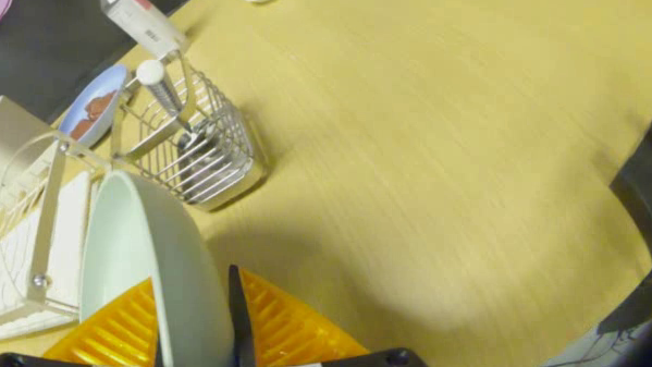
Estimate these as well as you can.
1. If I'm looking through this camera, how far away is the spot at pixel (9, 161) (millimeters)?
About 393 mm from the camera.
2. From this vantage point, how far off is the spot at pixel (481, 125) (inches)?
It's roughly 8.2 in from the lens.
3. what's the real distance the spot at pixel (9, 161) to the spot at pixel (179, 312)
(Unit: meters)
I get 0.545 m.
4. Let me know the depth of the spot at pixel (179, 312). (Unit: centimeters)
Close to 8.7 cm.
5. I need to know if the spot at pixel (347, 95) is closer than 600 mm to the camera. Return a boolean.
true
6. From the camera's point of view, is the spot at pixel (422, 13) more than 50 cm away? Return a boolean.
false
